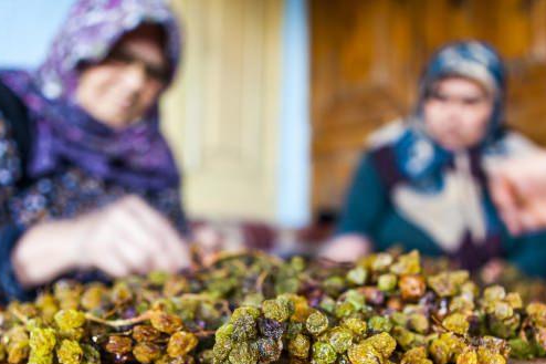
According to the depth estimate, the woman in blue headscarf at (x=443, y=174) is 182 centimetres from the camera.
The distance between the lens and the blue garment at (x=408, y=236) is 185 centimetres.
